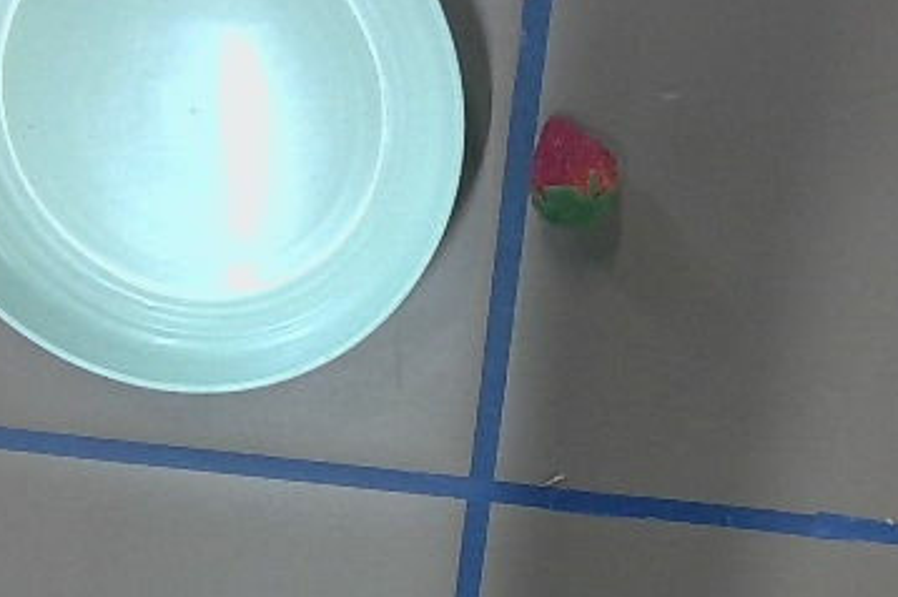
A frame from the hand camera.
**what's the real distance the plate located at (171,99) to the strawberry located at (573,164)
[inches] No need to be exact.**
The distance separating the plate located at (171,99) and the strawberry located at (573,164) is roughly 6 in.

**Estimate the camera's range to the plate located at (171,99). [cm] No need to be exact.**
The depth of the plate located at (171,99) is 41 cm.

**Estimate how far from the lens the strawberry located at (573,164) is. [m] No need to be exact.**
The range from the camera to the strawberry located at (573,164) is 0.40 m.

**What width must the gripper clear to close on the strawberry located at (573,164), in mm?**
For the strawberry located at (573,164), the width is 29 mm.

